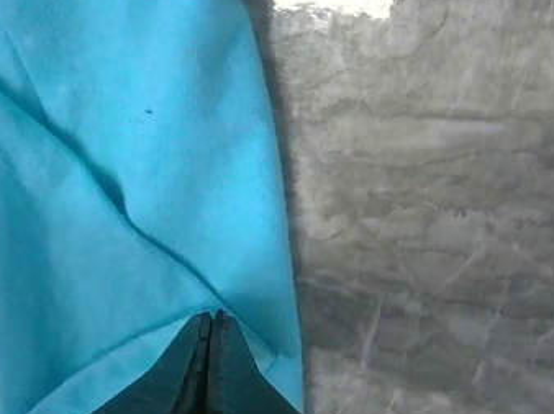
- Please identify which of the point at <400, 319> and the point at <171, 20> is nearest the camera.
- The point at <171, 20>
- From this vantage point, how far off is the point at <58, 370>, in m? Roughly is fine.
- 0.16 metres
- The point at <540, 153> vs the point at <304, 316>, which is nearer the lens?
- The point at <540, 153>
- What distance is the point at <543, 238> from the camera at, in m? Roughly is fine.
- 0.13 metres
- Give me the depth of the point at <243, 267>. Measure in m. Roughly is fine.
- 0.14 metres
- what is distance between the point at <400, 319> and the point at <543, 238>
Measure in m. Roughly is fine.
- 0.03 metres
